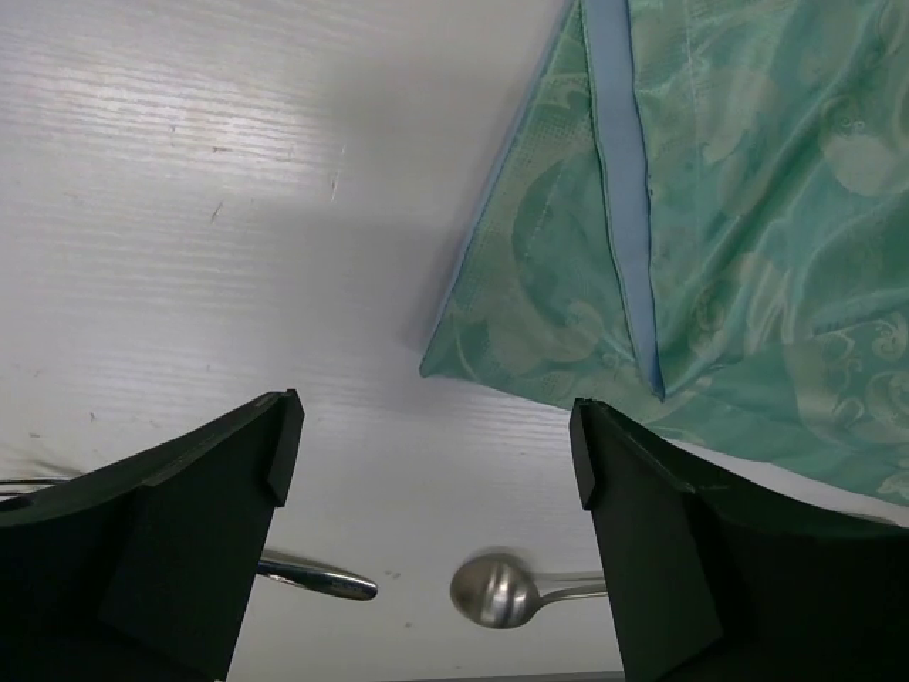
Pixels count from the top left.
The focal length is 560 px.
Prompt: The fork at column 320, row 577, left of the hand or right of it?
1. left 2. right
Response: 1. left

Prompt: Left/right offset of the placemat at column 710, row 213 with respect to the end effector?
1. 0.13 metres right 2. 0.13 metres left
Response: 1. 0.13 metres right

Prompt: What is the depth value of the placemat at column 710, row 213?
1. 0.26 metres 2. 0.99 metres 3. 1.93 metres 4. 0.51 metres
Response: 1. 0.26 metres

Prompt: How far is the spoon at column 490, row 588 from the end of the gripper fingers?
1. 0.39 metres 2. 0.21 metres
Response: 2. 0.21 metres

Prompt: Tell me the distance from the viewpoint to the fork at column 320, row 577.
1. 0.30 metres 2. 0.46 metres 3. 0.20 metres 4. 0.71 metres
Response: 1. 0.30 metres

